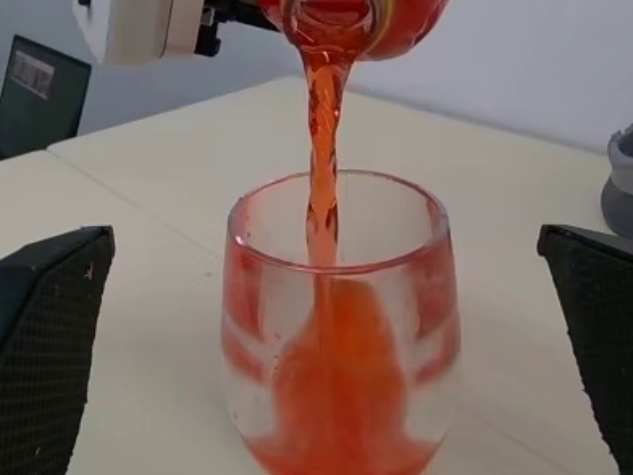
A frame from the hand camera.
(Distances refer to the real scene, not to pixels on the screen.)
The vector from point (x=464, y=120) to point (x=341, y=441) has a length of 61.4 cm.
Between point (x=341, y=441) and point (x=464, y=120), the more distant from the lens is point (x=464, y=120).
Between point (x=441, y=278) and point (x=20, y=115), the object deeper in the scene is point (x=20, y=115).
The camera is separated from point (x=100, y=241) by 9.3 cm.
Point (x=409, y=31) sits 18.5 cm from the camera.
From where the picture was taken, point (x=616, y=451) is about 8.7 cm away.
